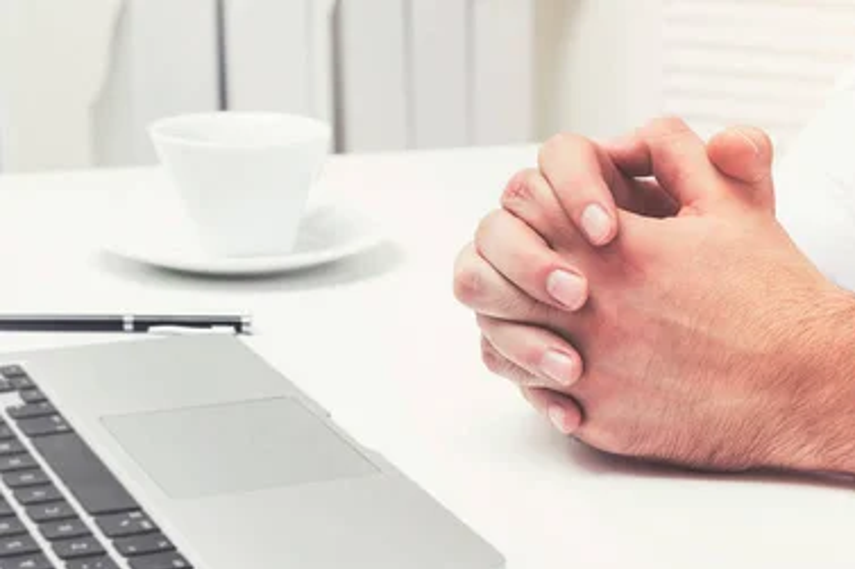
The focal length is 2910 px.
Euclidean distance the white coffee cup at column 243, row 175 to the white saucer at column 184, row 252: 6 cm
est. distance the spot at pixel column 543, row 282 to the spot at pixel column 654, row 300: 5 cm
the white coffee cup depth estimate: 154 cm
